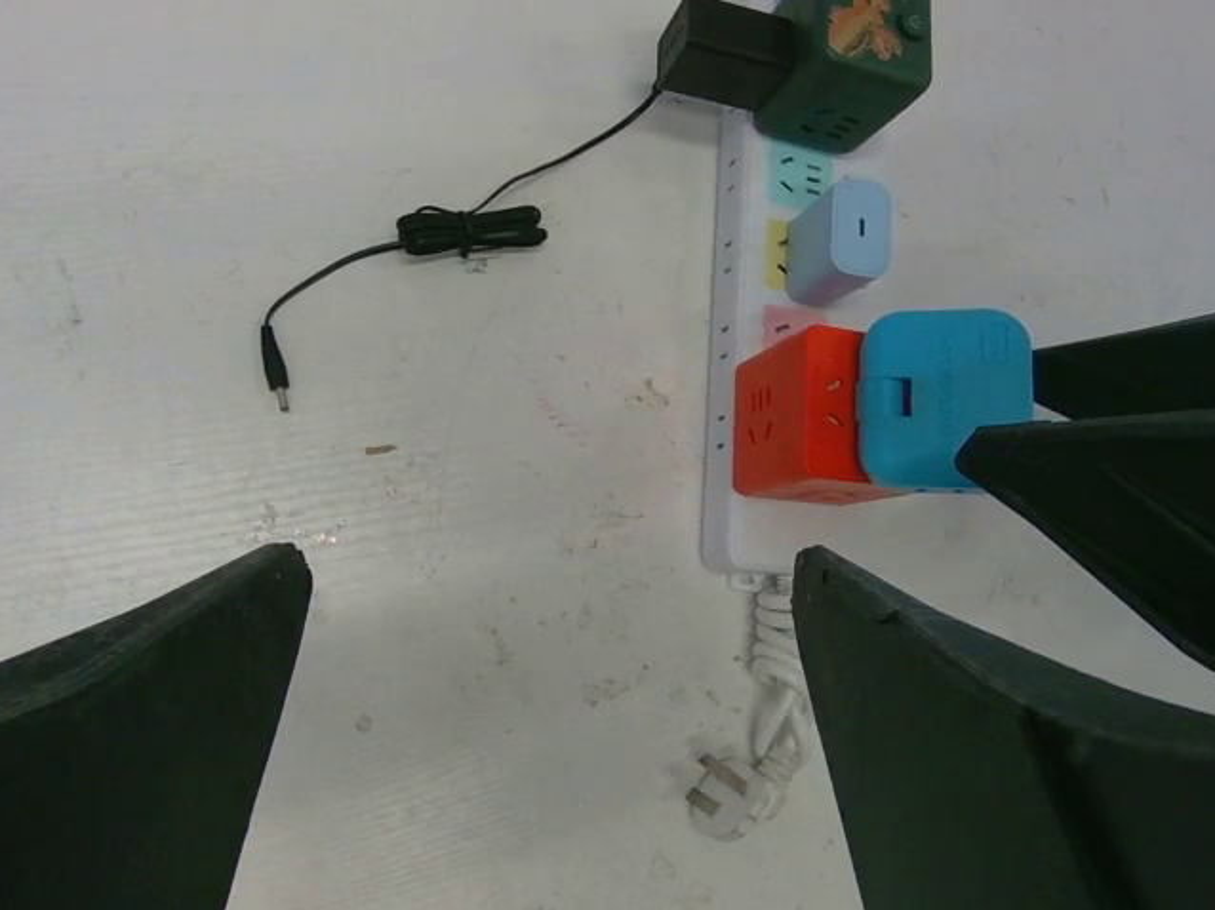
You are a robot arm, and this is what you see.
Input: Is the plug at (838, 237)'s width bigger than 22 millimetres? Answer yes or no.
Output: Yes
Input: Measure the straight-line distance from the plug at (838, 237) to the red adapter at (800, 375).
Output: Approx. 74 millimetres
